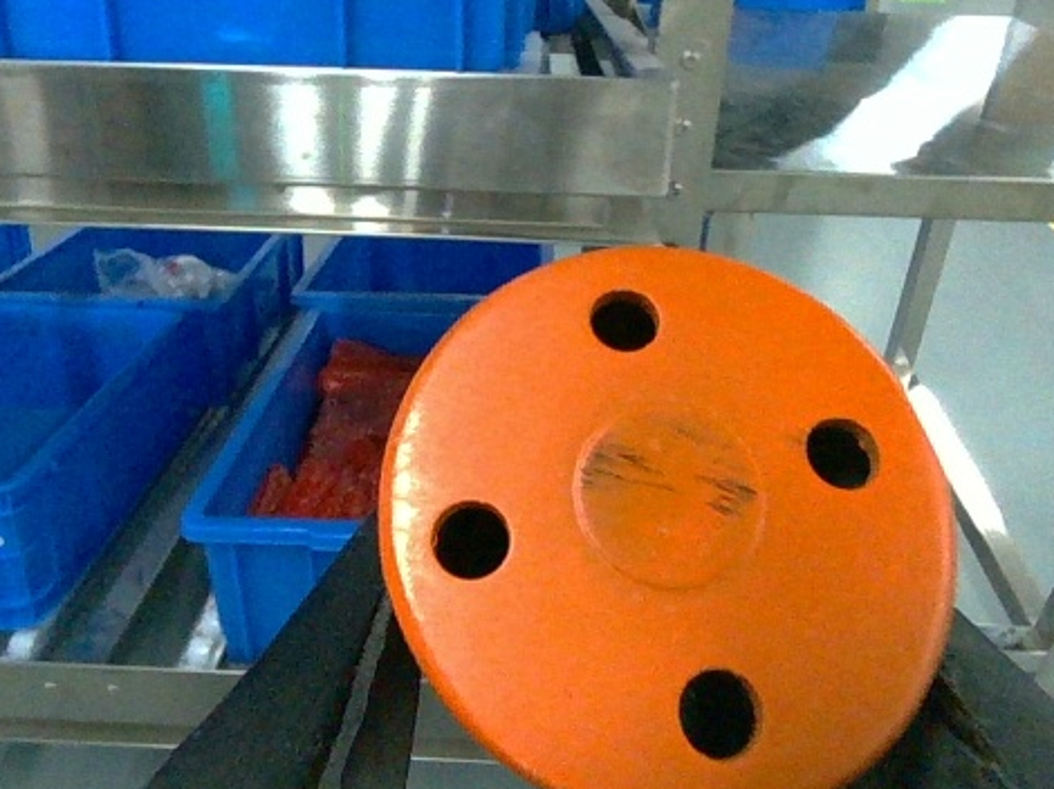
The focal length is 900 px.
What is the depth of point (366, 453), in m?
0.989
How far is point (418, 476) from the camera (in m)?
0.067
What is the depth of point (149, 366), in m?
1.066
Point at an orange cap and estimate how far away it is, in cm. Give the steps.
Position in the image: (671, 530)
Edges: (384, 535), (954, 535)
Size in pixels = 954 - 384 = 570 px
True size ≈ 4.2 cm
Distance = focal length × true size / size in pixels = 900 × 4.2 / 570 = 6.6 cm
